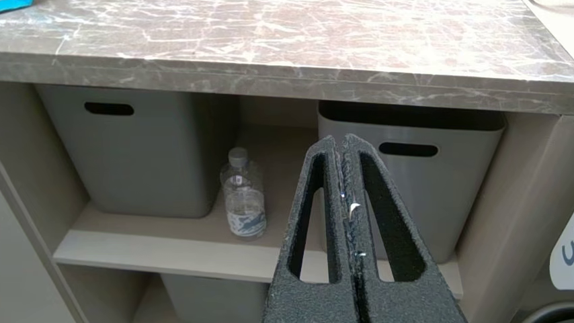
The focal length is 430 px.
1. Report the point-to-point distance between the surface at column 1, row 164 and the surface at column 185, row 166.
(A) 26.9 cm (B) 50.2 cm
A
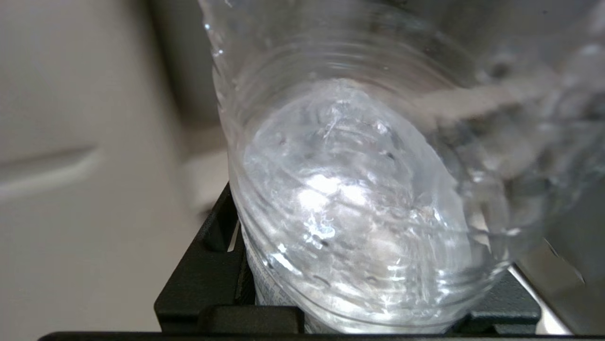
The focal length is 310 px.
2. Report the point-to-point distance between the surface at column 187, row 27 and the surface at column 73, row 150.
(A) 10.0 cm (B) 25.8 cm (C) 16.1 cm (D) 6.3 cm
C
